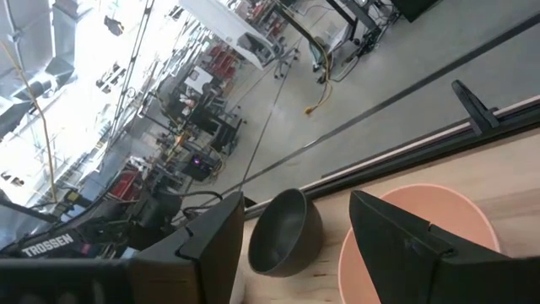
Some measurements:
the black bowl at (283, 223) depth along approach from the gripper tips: 34.0 cm.
